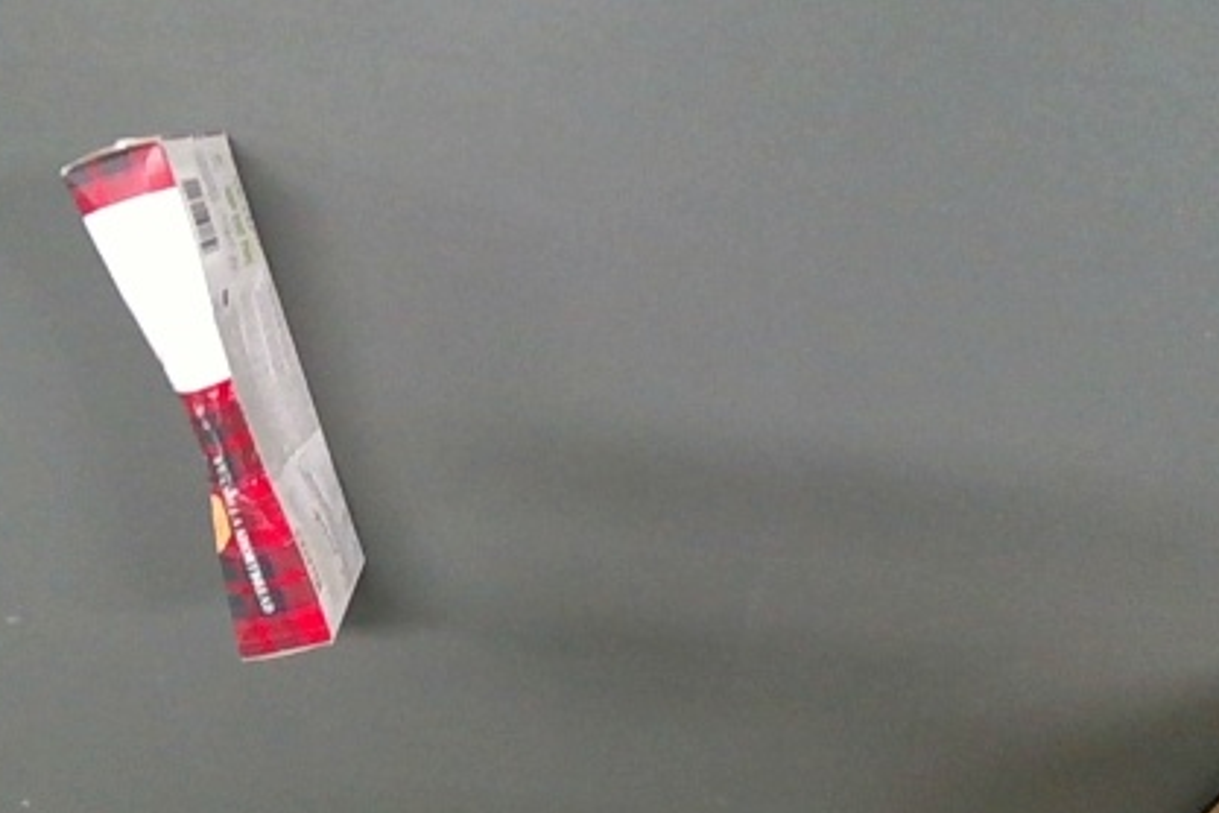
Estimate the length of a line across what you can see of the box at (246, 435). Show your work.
Actual size ≈ 21.0 cm
Edge pixels: (138, 138), (322, 641)
Apparent size = √((322 - 138)² + (641 - 138)²) = 536 px
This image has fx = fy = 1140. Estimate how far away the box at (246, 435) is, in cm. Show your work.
Distance from the camera = focal length × actual size / apparent size = 1140 × 21.0 / 536 = 44.7 cm
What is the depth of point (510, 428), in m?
0.55
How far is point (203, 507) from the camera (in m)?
0.57
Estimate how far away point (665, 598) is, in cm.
57.6
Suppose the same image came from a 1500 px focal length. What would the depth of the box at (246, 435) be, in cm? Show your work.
Distance from the camera = focal length × actual size / apparent size = 1500 × 21.0 / 536 = 58.8 cm
